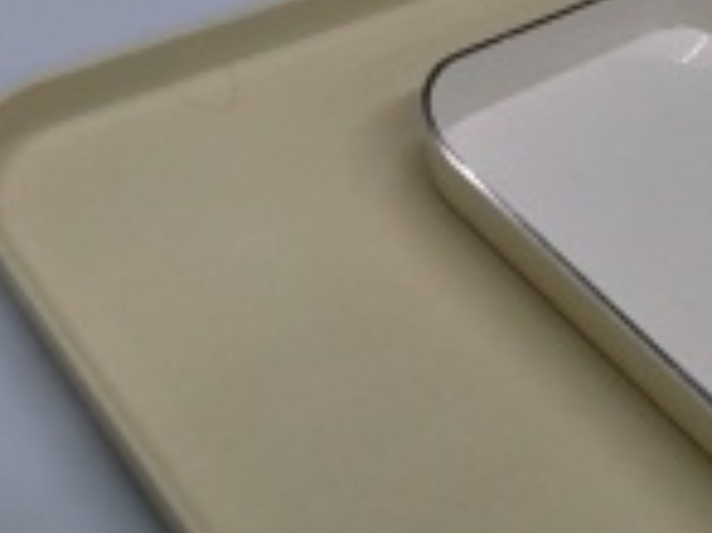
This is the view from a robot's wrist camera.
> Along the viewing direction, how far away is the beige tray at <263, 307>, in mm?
226 mm.
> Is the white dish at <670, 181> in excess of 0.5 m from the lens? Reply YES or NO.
NO.
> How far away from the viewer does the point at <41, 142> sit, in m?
0.238 m.
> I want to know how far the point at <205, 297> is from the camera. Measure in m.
0.224 m.
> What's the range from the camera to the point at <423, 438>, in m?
0.218 m.
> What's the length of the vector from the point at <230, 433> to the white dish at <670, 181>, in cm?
15.0 cm.
